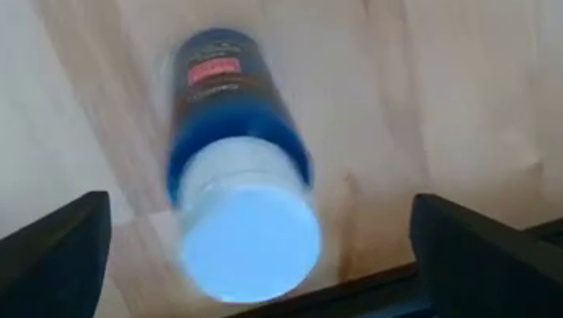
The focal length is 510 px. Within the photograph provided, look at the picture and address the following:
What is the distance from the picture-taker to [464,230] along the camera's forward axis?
0.09 meters

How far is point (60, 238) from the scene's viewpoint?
7.8 cm

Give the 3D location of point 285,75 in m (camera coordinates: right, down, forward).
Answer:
(0.001, -0.030, 0.186)

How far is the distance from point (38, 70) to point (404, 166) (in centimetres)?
14.4

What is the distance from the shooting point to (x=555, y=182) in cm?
23.1

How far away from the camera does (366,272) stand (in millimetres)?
238

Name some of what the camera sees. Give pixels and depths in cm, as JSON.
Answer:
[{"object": "small blue bottle", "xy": [236, 165], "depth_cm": 9.7}]

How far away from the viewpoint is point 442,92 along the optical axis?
0.657ft

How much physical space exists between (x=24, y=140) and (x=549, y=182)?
0.21 meters

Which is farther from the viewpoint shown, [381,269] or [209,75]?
[381,269]

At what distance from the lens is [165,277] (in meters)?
0.22

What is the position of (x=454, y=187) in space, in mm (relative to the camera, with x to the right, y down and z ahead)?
(70, 11, 223)

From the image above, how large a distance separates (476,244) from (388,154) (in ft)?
0.40

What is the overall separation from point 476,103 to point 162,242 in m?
0.14

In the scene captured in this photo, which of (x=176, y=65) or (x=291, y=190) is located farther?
(x=176, y=65)

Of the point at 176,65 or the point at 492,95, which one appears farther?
the point at 492,95

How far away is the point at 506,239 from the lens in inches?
3.47

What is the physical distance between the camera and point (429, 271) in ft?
0.34
